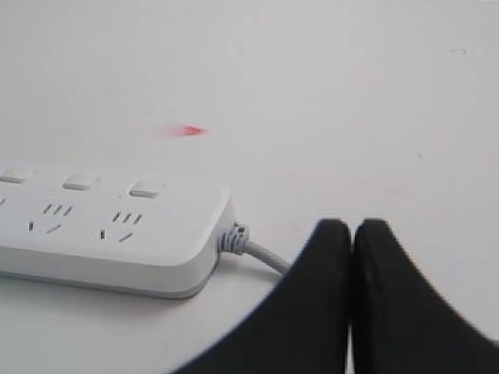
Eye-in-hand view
Measured left/right from the fingertips, the power strip sits 12.5 centimetres left.
The power strip lies ahead of the gripper tips, along the gripper axis, by 20.0 centimetres.
